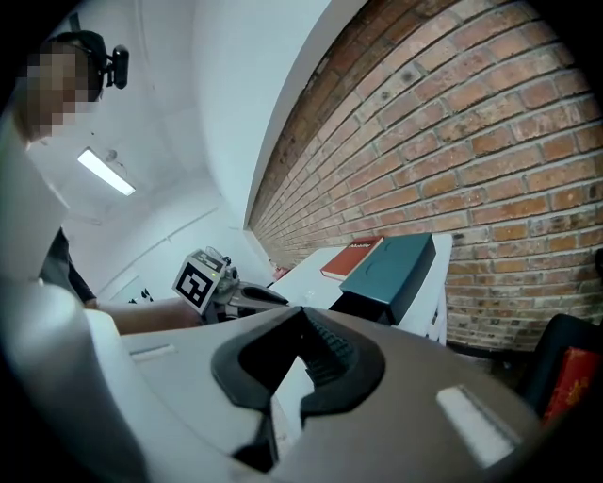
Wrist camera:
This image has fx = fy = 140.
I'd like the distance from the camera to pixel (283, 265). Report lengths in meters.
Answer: Roughly 2.272 m from the viewpoint.
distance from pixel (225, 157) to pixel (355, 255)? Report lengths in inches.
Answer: It's about 58.6 in.
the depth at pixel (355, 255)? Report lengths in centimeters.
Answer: The depth is 53.4 cm.
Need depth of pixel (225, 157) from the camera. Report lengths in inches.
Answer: I'd estimate 47.6 in.
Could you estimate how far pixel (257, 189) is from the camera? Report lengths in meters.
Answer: That's 1.225 m.
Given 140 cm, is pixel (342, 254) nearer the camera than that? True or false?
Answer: True
